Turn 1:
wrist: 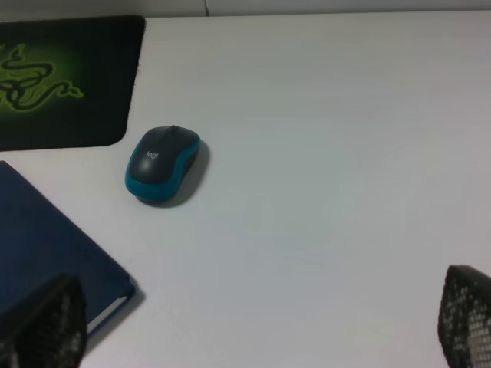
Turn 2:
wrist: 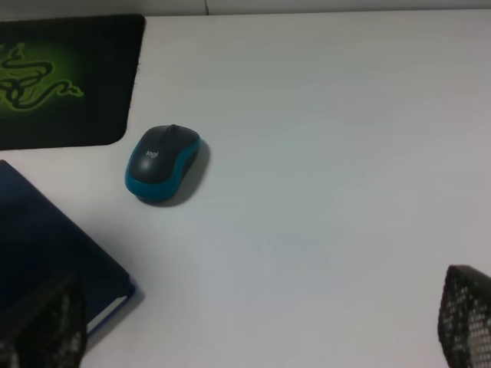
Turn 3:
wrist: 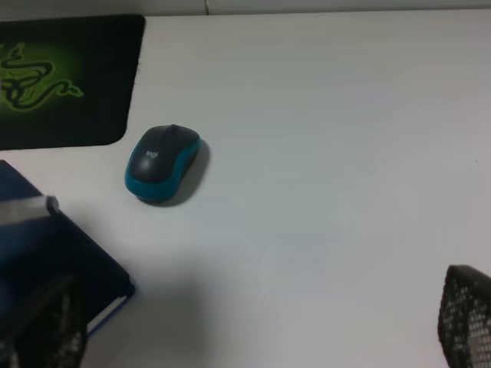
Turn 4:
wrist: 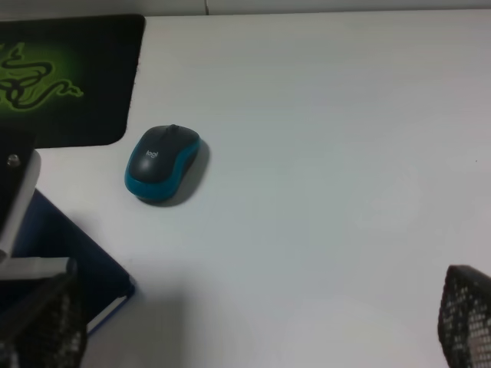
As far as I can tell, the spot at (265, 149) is 47.5 cm from the camera.
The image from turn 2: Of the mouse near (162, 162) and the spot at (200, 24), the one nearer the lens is the mouse near (162, 162).
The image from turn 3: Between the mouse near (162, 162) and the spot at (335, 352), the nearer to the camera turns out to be the spot at (335, 352).
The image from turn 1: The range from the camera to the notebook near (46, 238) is 42.0 cm.
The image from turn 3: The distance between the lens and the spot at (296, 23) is 59.2 cm.
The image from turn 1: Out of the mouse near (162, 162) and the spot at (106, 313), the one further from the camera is the mouse near (162, 162).
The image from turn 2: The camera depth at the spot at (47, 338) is 9.9 cm.
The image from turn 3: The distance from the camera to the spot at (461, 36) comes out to 55.8 cm.
